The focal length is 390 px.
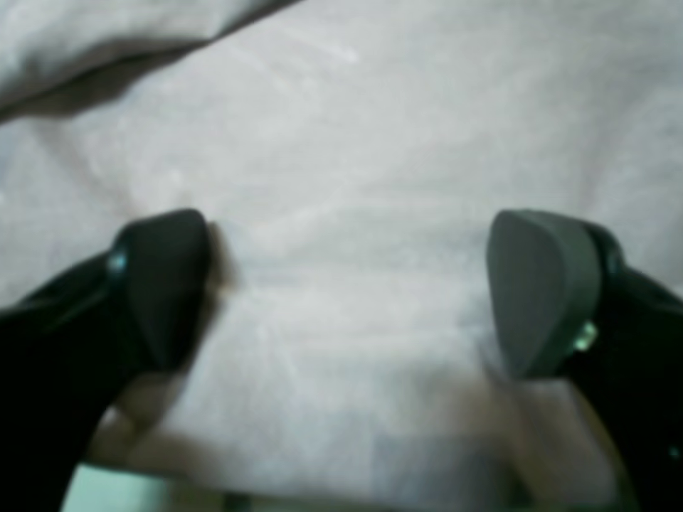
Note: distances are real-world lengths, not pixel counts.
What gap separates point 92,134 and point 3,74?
1.36 inches

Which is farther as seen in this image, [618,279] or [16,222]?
[16,222]

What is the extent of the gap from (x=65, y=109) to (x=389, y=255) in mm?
95

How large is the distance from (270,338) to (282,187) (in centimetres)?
3.7

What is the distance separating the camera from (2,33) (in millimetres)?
110

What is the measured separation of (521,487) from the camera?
8.1 centimetres

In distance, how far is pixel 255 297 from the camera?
9.2cm

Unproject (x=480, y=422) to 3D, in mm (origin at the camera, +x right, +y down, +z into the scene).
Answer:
(30, 35, 81)

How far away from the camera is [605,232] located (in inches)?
2.54

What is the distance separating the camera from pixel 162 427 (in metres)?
0.085

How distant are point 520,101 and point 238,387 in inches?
4.12

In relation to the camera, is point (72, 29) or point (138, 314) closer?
point (138, 314)

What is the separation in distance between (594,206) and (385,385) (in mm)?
64

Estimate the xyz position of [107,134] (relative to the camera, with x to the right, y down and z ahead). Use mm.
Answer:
(-62, -32, 105)

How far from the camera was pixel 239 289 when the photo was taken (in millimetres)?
93

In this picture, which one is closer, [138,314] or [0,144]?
[138,314]

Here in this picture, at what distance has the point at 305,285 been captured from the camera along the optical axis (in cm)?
9.2

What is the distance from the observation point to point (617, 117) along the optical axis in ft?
0.343

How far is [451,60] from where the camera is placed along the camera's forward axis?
109 millimetres

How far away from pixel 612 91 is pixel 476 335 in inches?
3.18

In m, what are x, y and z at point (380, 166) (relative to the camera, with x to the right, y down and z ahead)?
(0.010, -0.023, 0.098)
